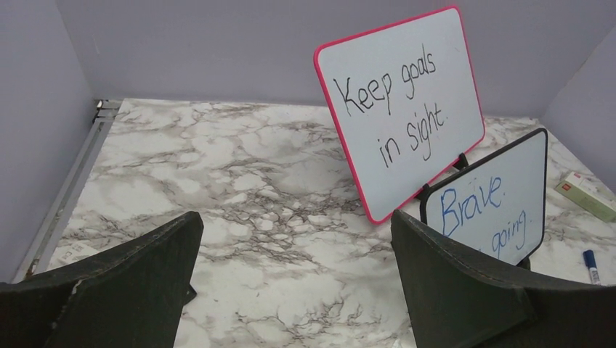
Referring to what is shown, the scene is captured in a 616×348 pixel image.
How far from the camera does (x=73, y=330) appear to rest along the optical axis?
2.61 inches

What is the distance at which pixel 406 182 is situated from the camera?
0.561 metres

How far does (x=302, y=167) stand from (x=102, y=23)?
45.7 cm

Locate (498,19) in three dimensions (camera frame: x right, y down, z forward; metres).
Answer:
(0.416, -0.349, 0.690)

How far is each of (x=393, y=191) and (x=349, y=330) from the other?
0.237 meters

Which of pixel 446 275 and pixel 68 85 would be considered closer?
pixel 446 275

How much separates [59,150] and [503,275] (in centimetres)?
67.6

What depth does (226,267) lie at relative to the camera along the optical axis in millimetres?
448

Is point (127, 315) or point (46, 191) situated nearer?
point (127, 315)

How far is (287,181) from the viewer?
584 millimetres

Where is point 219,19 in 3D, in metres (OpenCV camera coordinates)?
(-0.176, -0.304, 0.604)

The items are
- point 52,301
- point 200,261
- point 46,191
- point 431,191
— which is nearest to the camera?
point 52,301

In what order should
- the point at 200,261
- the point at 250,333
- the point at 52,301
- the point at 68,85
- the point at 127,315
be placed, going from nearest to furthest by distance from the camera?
the point at 52,301
the point at 127,315
the point at 250,333
the point at 200,261
the point at 68,85

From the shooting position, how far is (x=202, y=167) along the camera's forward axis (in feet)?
1.880

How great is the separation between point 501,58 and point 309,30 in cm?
48.6

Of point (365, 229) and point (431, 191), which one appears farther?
point (365, 229)

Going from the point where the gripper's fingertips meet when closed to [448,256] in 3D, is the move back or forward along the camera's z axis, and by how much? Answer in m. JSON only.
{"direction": "back", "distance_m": 0.059}

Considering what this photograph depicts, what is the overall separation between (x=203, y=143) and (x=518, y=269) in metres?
0.603

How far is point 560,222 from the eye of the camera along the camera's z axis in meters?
0.623

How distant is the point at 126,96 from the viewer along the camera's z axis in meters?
0.686

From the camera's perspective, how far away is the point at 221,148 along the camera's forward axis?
24.23 inches

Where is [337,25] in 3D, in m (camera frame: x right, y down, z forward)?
(0.054, -0.313, 0.643)

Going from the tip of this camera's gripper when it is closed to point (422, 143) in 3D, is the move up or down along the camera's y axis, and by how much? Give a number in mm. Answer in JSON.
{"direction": "up", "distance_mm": 82}

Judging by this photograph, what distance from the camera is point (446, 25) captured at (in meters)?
0.625

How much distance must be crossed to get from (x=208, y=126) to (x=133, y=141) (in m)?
0.144

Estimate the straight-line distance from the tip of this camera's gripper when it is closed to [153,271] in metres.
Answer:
0.066

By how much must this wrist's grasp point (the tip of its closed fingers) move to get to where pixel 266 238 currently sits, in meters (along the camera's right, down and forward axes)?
(-0.062, 0.078, 0.343)
